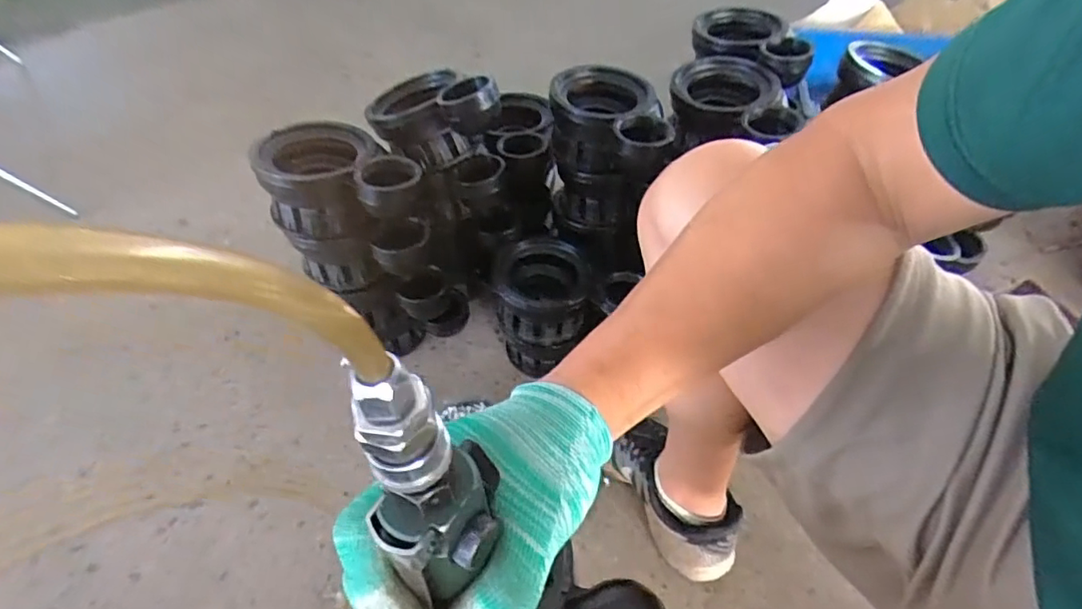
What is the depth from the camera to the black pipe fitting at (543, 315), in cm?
86.6
